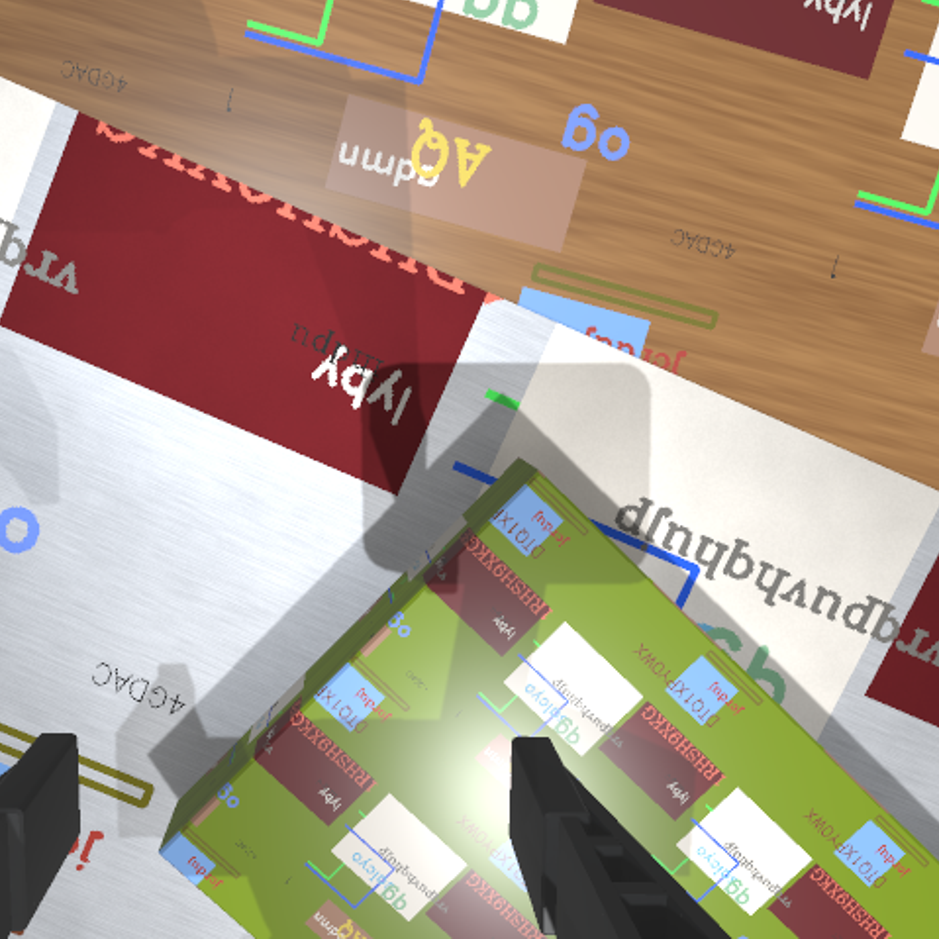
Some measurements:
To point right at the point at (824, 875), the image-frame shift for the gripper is down.
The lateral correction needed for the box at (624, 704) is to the right.
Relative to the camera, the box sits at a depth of 0.224 m.
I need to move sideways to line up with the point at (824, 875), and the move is 0.129 m to the right.
